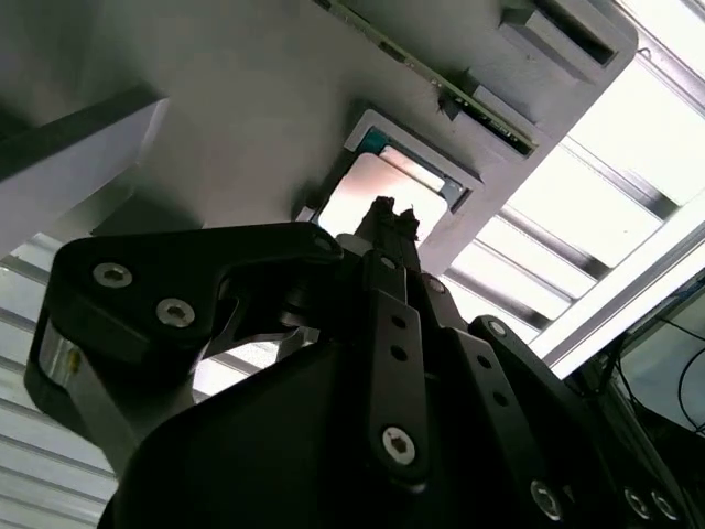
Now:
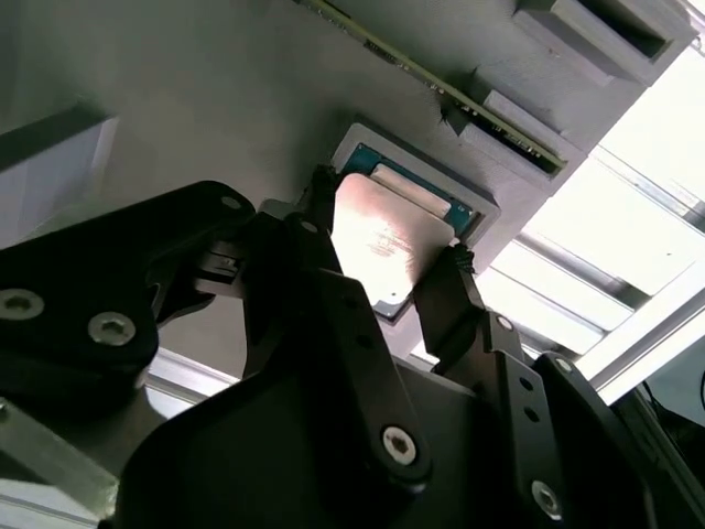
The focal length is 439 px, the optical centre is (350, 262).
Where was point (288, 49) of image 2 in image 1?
[316, 46]
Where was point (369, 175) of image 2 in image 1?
[378, 155]
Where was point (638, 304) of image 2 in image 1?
[601, 275]
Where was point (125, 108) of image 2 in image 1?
[176, 90]
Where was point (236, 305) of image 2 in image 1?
hidden
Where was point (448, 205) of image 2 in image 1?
[442, 182]
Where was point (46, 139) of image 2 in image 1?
[120, 112]
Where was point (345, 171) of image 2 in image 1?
[358, 151]
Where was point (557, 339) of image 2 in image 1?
[534, 307]
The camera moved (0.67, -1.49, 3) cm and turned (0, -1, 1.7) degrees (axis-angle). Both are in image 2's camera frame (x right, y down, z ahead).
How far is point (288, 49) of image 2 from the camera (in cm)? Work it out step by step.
Same point in image 1: (316, 46)
Lens distortion: small
Corrected for the turn = (316, 46) rotated by (0, 1, -1.7) degrees = (317, 47)
Shift in x = 317 - 288 = 29 px
Pixels from centre = 317 - 350 = -33 px
Depth = (focal length * move right - pixels from centre * move ahead) / shift = (439 * 0.67 - (-33) * 3) / 29 = (294.13 - (-99)) / 29 = 393.13 / 29 = 13.6 cm
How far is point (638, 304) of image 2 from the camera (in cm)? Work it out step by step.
Same point in image 1: (601, 275)
Lens distortion: small
Corrected for the turn = (601, 275) rotated by (0, 1, -1.7) degrees = (612, 267)
Shift in y = 267 - 304 = -37 px
Pixels from centre = 267 - 262 = 5 px
Depth = (focal length * move down - pixels from centre * move ahead) / shift = (439 * (-1.49) - 5 * 3) / (-37) = (-654.11 - 15) / (-37) = -669.11 / (-37) = 18.1 cm
